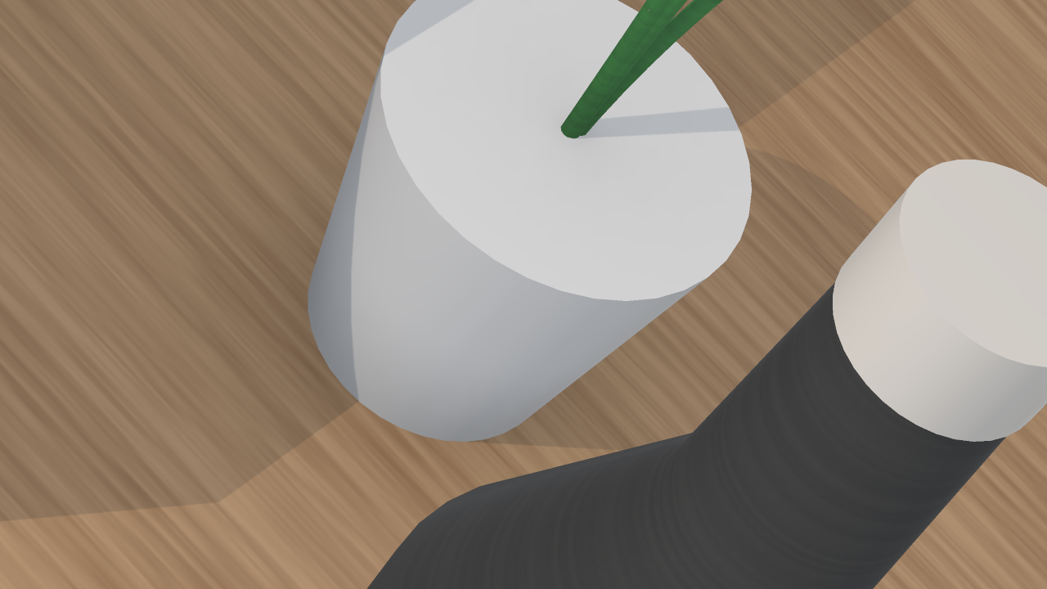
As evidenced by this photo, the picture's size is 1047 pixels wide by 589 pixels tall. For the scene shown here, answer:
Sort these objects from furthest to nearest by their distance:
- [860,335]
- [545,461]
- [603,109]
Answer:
[545,461], [603,109], [860,335]

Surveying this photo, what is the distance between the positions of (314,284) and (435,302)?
0.06m

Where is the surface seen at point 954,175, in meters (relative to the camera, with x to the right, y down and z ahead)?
(0.052, -0.014, 0.401)

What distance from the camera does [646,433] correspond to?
762 millimetres

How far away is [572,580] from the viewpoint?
1.457 feet

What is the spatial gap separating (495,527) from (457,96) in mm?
238

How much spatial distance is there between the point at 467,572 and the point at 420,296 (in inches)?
9.24

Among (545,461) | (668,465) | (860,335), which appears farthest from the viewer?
(545,461)

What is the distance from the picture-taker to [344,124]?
30.63 inches

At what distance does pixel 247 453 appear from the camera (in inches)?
28.07

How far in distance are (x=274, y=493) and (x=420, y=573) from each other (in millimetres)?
244

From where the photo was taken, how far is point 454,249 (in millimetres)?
673

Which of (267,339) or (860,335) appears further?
(267,339)

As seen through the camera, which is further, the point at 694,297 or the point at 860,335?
the point at 694,297

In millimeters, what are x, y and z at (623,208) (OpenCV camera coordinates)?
(21, -18, 691)

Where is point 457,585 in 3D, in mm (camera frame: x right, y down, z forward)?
(-9, 41, 460)

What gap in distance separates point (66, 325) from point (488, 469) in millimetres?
100

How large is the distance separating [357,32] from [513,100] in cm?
11.0

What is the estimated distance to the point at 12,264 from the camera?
0.72 m

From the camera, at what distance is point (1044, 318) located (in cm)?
39.3

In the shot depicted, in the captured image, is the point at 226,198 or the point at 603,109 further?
the point at 226,198

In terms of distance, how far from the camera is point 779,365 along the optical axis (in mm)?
415

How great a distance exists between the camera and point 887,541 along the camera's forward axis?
0.42 m
